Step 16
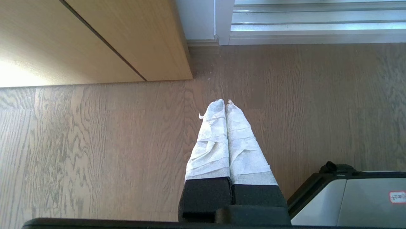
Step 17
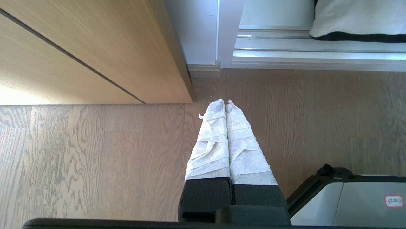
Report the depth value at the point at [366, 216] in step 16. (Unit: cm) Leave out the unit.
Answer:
39.3
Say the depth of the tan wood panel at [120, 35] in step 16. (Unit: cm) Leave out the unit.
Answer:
39.2
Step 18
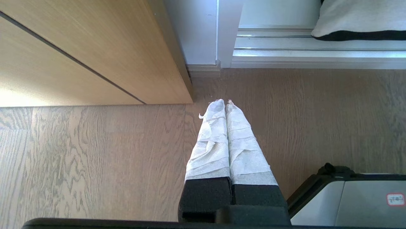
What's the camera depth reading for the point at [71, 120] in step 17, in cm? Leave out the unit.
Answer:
66.1
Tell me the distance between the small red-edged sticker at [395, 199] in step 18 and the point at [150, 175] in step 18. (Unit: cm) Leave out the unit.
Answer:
58.5
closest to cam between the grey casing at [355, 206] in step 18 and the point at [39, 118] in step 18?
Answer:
grey casing at [355, 206] in step 18
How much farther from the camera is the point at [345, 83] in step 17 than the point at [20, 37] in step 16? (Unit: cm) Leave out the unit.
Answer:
27.8
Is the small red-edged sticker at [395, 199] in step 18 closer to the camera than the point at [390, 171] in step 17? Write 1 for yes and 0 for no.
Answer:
1
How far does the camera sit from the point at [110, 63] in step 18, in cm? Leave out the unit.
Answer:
34.0
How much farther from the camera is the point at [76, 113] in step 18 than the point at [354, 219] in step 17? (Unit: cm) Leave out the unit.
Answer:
27.9
